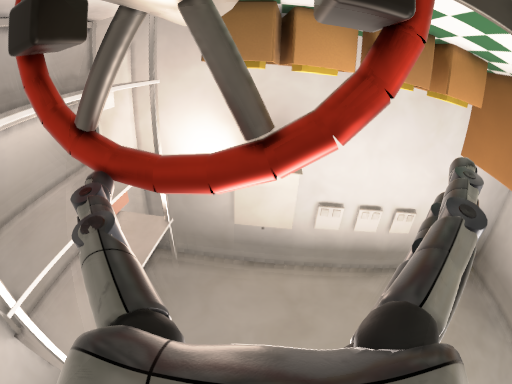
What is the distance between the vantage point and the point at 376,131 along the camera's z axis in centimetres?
156.1

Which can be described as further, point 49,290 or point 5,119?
point 49,290

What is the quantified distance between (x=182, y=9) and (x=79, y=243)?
104 millimetres

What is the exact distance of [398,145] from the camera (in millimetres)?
1583

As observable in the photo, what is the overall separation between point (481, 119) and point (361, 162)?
0.983m

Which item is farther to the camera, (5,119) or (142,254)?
(142,254)

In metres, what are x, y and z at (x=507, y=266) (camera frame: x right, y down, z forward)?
(2.624, 0.777, 1.455)

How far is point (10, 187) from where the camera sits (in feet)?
2.221

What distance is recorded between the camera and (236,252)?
87.09 inches

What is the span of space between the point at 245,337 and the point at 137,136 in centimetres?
175.1

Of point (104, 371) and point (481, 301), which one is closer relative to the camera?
point (104, 371)

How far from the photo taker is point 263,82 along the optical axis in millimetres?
1500

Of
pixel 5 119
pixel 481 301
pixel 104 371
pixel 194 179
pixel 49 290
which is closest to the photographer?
pixel 104 371

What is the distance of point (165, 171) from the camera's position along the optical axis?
0.118 meters

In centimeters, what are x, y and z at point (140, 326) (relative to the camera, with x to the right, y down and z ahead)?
(-2.7, 3.2, 4.7)

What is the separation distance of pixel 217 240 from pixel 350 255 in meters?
1.250

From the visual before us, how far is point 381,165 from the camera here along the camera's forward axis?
1.674 m

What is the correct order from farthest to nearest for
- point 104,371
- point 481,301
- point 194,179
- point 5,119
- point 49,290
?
point 481,301
point 49,290
point 5,119
point 194,179
point 104,371

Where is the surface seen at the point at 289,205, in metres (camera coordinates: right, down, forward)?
(0.259, 0.104, 1.861)

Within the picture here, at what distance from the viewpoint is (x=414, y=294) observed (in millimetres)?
40

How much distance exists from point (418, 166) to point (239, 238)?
5.414 feet

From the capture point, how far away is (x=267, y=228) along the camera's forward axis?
204.5cm

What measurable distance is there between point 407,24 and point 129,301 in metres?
0.140
